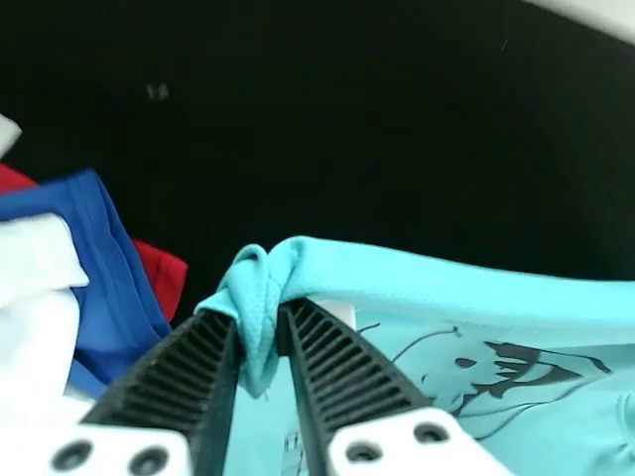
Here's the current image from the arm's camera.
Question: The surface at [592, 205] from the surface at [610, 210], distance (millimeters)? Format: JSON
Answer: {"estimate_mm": 10}

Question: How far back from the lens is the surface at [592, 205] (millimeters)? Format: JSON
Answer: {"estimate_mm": 273}

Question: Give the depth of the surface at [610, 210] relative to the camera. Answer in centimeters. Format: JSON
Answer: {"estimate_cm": 27.1}

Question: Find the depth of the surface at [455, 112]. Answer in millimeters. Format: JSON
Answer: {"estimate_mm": 300}

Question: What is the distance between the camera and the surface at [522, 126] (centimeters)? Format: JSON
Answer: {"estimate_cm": 28.9}

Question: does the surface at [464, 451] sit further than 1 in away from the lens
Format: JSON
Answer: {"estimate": true}

